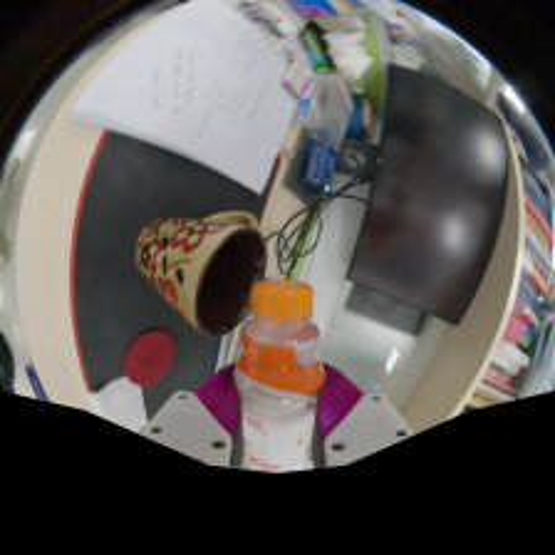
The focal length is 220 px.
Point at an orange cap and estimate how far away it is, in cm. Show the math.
Position in the image: (273, 298)
Opposite edges: (251, 299), (310, 299)
Size in pixels = 310 - 251 = 59 px
Real size ≈ 2.9 cm
Distance = focal length * real size / size in pixels = 220 * 2.9 / 59 = 10.8 cm
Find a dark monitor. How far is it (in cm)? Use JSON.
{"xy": [429, 229], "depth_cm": 35.4}
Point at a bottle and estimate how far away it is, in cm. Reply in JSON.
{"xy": [281, 375], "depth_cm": 10.0}
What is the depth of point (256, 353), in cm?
10.2
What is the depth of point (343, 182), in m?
0.498
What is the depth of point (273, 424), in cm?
10.0
